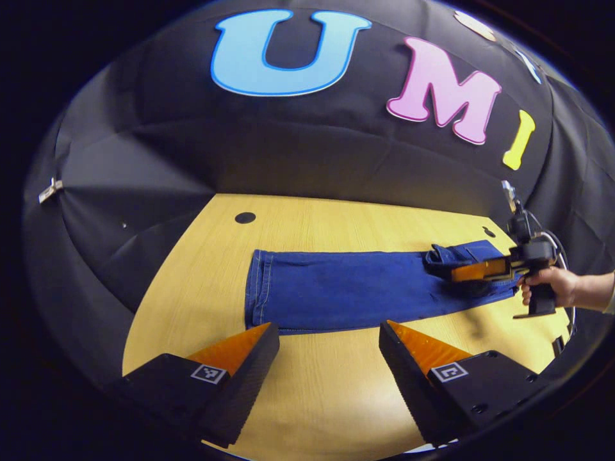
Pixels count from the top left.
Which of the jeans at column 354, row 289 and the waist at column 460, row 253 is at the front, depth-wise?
The jeans.
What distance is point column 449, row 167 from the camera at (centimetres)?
About 49.4 centimetres.
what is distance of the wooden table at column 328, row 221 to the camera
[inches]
About 21.7 inches.
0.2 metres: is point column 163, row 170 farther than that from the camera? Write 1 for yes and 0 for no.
1
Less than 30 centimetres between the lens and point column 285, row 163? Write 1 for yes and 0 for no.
0
